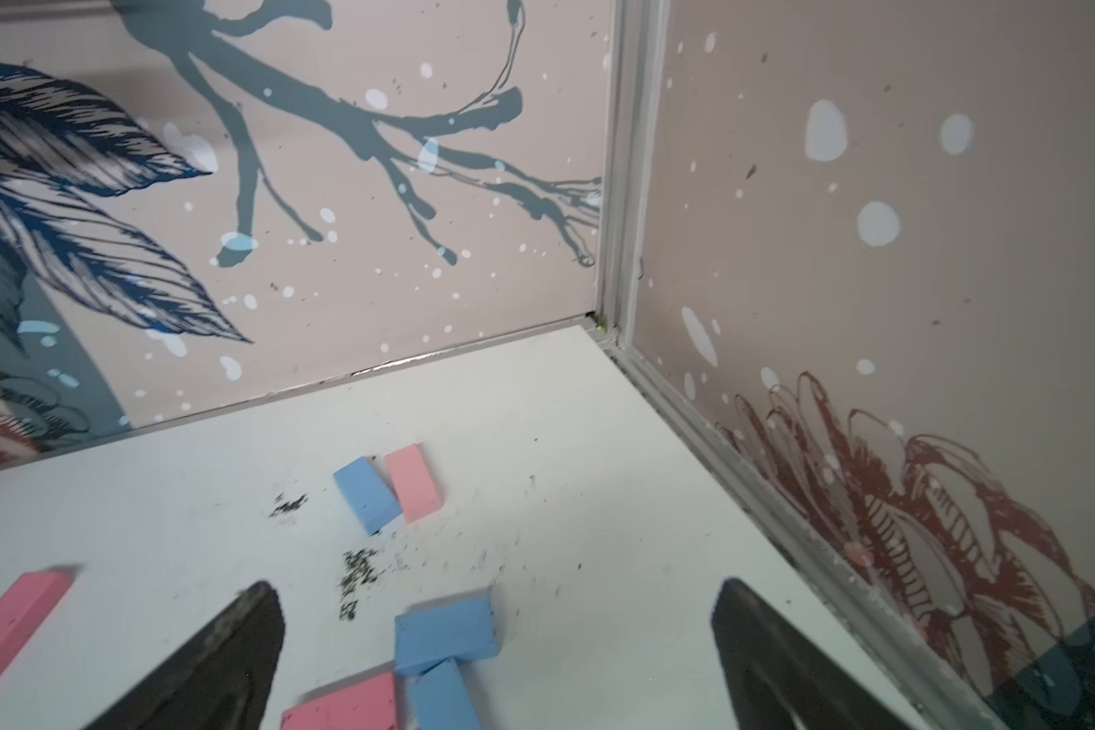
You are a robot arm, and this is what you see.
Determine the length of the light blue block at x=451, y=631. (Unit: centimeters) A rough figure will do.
6 centimetres

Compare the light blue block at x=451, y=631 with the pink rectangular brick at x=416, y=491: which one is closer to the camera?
the light blue block

